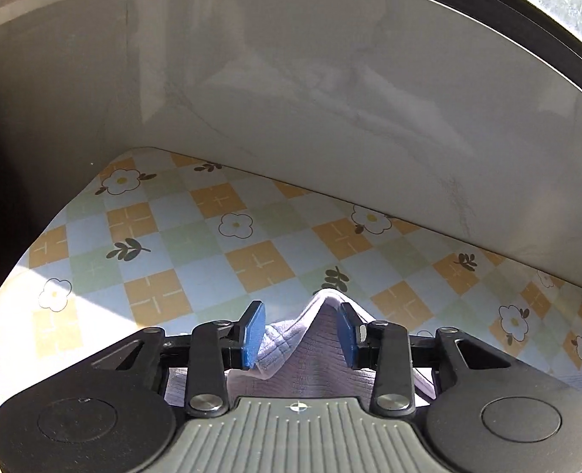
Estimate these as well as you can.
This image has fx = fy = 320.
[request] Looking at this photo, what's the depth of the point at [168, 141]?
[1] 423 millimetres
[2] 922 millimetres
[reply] 1
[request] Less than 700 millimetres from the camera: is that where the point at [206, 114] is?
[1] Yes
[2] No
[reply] 1
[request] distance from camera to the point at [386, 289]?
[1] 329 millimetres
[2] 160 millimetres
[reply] 1
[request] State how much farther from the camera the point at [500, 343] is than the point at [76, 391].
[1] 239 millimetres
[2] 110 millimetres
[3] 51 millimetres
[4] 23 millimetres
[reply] 1
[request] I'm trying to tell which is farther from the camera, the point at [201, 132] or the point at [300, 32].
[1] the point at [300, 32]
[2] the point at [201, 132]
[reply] 2
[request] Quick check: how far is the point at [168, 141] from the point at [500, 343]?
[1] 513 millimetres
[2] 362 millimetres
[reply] 1
